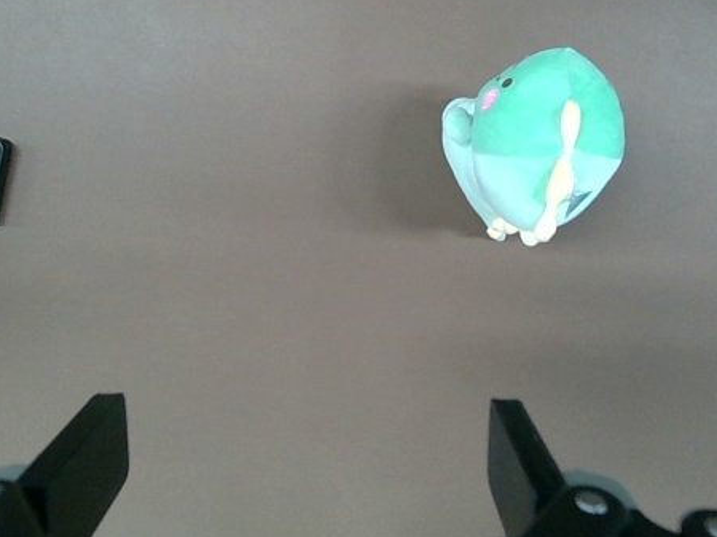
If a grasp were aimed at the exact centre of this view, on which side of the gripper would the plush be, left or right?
Right

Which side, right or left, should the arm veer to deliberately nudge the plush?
Right

